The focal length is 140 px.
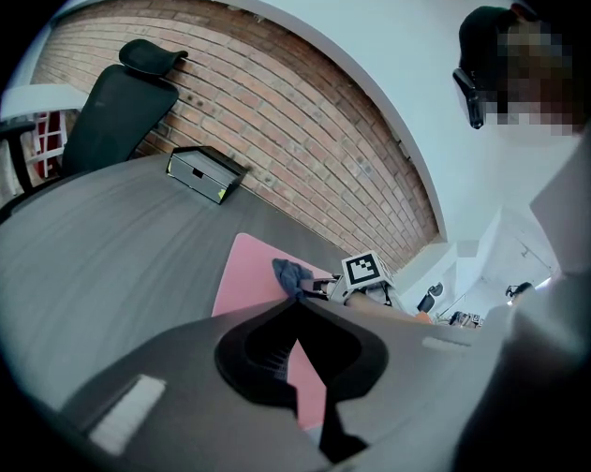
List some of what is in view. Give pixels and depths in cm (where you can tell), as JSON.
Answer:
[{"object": "cloth", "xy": [290, 274], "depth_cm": 33.6}, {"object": "black office chair", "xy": [111, 108]}]

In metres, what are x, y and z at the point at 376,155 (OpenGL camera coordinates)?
(0.406, 0.401, -0.595)

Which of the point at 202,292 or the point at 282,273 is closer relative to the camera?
the point at 202,292

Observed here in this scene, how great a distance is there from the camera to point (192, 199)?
318 millimetres

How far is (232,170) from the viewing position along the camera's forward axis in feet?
1.52

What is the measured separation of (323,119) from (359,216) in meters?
0.54

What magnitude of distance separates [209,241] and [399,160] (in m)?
0.93

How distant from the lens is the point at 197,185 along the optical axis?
34.4cm

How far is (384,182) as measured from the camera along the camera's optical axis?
2.223 feet

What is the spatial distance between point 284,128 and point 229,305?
631 mm

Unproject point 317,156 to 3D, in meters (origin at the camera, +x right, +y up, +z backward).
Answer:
(0.096, 0.354, -0.577)

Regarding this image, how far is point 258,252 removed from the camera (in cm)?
35.2

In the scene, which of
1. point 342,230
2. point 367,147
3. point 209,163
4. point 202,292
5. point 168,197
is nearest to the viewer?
point 202,292

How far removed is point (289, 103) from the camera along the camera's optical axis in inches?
17.34

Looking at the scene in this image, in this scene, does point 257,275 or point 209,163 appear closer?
point 257,275

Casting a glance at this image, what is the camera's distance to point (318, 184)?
651 millimetres

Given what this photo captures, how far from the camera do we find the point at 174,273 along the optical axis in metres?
0.18

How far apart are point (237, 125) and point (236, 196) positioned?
0.986 ft
